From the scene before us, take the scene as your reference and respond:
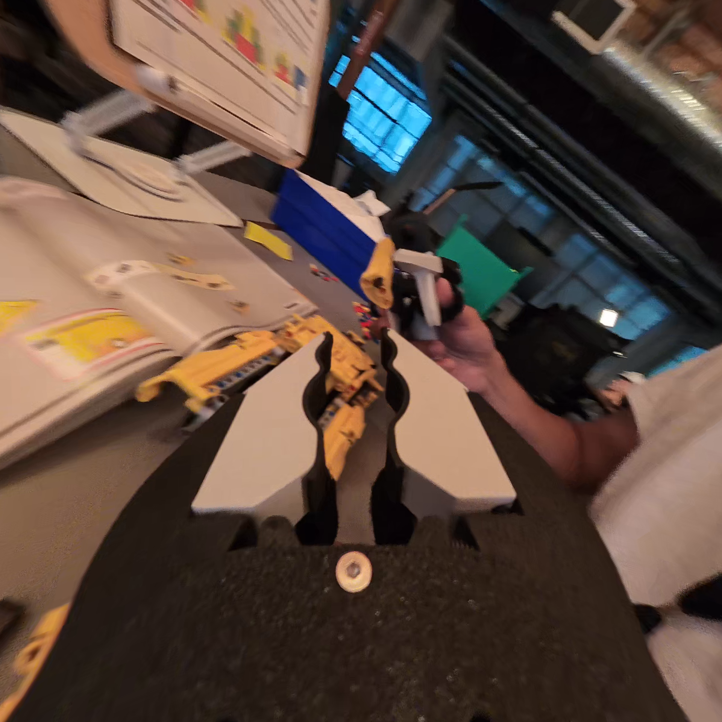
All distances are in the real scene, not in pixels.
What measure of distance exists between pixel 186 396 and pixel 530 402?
15.51 inches

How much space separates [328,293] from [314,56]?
326 mm

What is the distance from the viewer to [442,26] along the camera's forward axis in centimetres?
422.6

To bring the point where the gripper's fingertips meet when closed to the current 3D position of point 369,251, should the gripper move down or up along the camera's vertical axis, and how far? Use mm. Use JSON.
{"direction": "up", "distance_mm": 191}

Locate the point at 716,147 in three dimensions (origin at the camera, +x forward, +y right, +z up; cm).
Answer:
(246.0, 288.4, 173.3)

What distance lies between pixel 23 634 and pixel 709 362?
55.0 centimetres

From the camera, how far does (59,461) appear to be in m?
0.147

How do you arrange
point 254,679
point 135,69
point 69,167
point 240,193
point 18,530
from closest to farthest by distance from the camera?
point 254,679, point 18,530, point 135,69, point 69,167, point 240,193

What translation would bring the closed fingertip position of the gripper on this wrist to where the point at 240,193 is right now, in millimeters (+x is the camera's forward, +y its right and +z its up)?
(463, -246, 325)

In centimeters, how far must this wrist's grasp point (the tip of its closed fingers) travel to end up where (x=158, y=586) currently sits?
11.9

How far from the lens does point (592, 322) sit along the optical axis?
1275 millimetres

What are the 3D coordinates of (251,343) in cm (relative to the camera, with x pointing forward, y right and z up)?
(22.2, -8.1, 1.3)

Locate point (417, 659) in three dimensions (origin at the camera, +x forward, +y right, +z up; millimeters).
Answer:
(41, 8, -40)

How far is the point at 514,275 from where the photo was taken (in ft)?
4.508

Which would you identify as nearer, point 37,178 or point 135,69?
point 135,69

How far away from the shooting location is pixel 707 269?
414.7 cm

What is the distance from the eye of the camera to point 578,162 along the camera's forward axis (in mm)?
4382

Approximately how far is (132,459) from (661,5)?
4.893m

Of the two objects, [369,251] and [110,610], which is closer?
[110,610]

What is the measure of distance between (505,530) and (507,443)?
24 mm

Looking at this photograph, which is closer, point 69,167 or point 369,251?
point 69,167

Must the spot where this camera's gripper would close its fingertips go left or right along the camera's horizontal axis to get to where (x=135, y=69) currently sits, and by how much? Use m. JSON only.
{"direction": "left", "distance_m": 0.184}

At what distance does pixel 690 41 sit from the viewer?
268.4cm

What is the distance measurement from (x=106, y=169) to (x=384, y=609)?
1.685ft

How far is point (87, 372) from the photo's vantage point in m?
0.154

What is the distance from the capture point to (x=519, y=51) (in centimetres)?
392.8

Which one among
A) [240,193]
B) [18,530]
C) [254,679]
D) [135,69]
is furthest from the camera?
[240,193]
